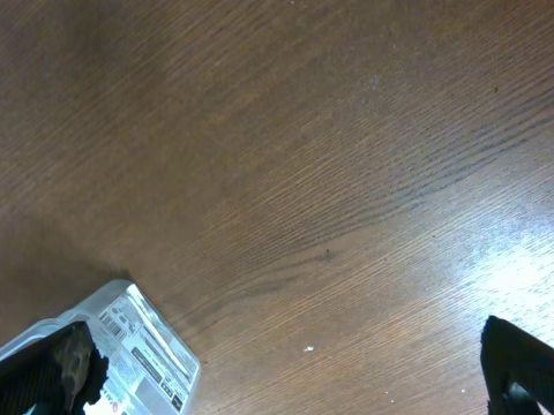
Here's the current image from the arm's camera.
Estimate the true distance between point <513, 97> and point <177, 112>.
About 24.1 centimeters.
Estimate the true distance between point <172, 295> and point <337, 264>.
About 14.0 centimeters.
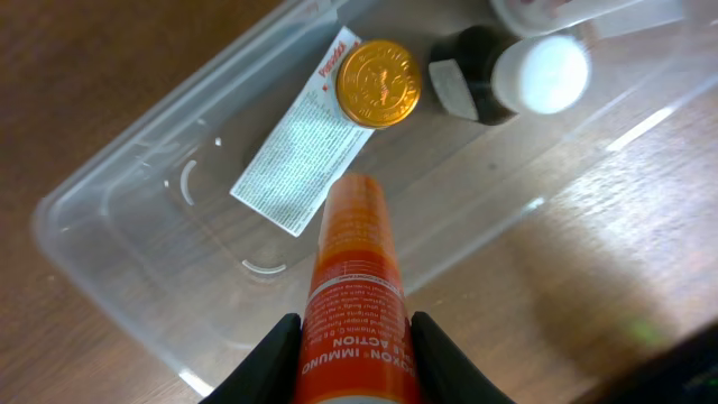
Estimate the true distance between point <226, 44> and point <366, 272>.
About 20.2 centimeters.
Estimate the true distance between point <67, 88> and point <164, 98>.
About 6.0 centimeters.
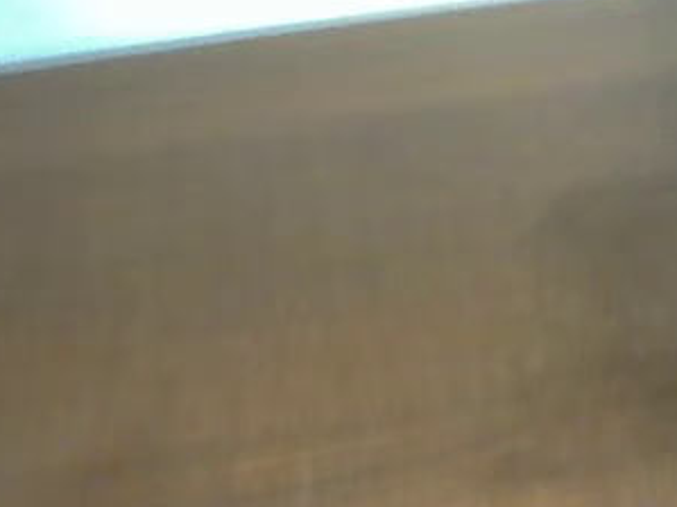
Estimate the true distance between point <578, 435> and point <460, 358>.
About 6.3 centimeters.
Estimate the true distance between point <1, 26> and point <474, 354>.
About 47.0 centimeters.
